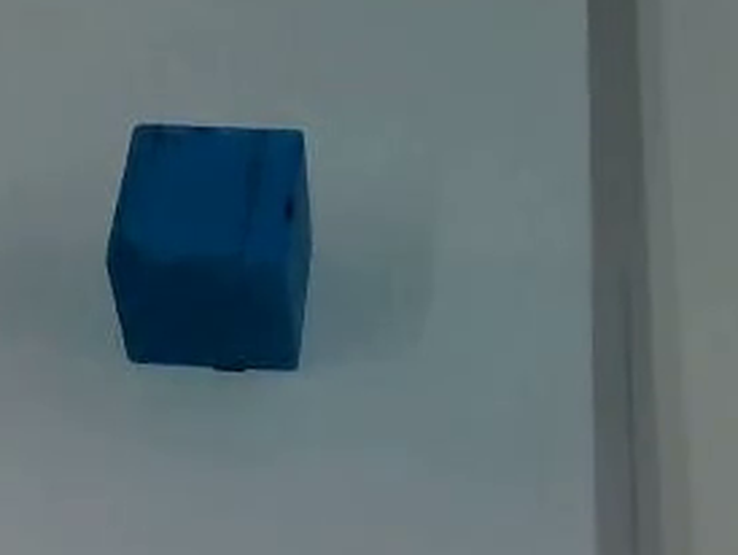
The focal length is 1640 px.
Operator: Estimate the camera's range to pixel [249, 68]. Measure in centimeters. Roughly is fine.
Robot: 55 centimetres
Operator: 20 centimetres — is pixel [25, 149] closer than that to the camera? Reply YES or NO.
Robot: NO
Operator: What is the depth value of pixel [601, 68]? Measure in centimeters. Roughly is fine.
Robot: 55 centimetres
Operator: How far are pixel [601, 68] and pixel [257, 375] from each other? Measure in centimeters. Roughly is fine.
Robot: 17 centimetres
Operator: How far away from the viewer does pixel [257, 375] sit? Measure in centimeters. Roughly is fine.
Robot: 47 centimetres
